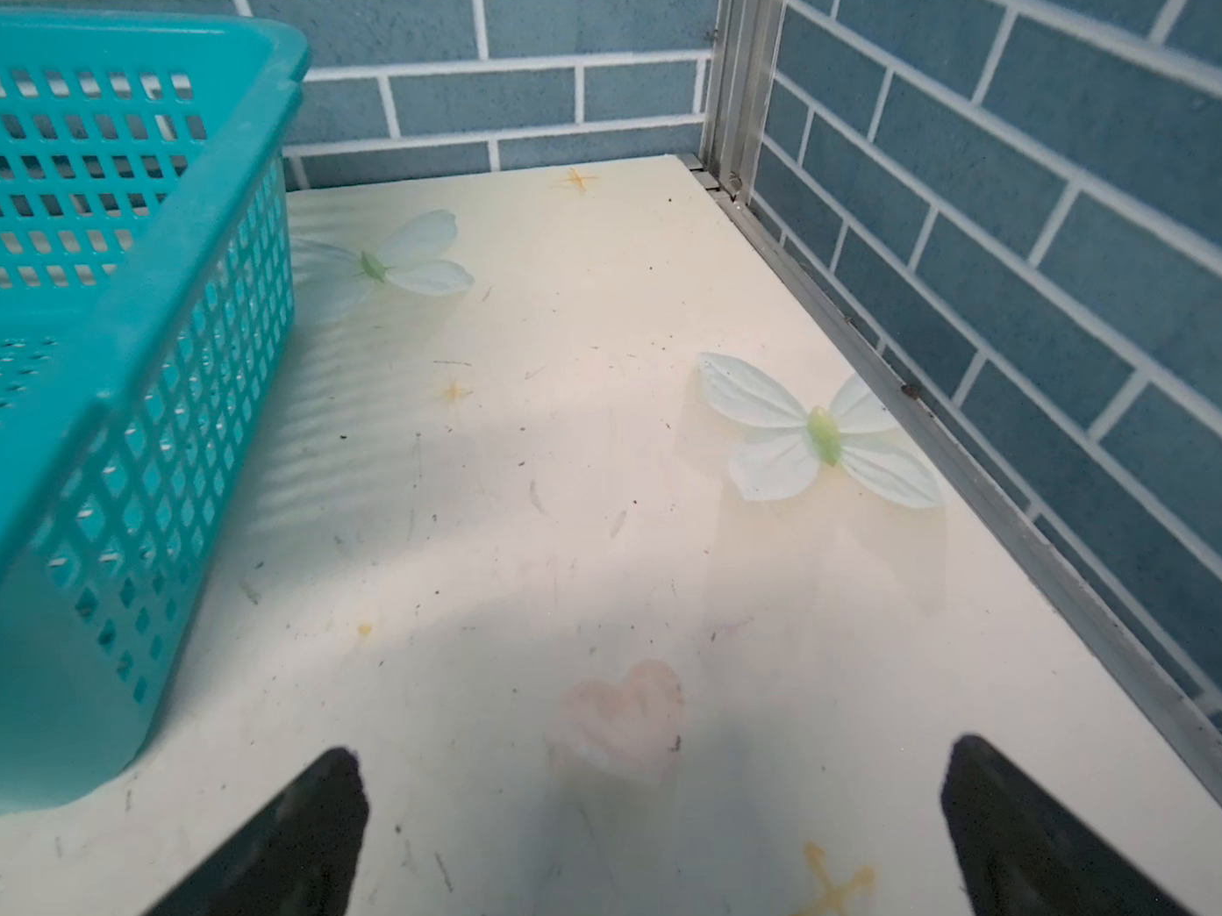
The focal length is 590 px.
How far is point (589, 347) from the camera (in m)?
0.287
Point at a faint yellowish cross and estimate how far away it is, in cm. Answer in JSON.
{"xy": [867, 878], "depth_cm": 15.6}
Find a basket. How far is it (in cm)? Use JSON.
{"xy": [42, 257], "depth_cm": 25.7}
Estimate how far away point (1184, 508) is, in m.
0.236
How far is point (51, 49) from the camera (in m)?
0.224
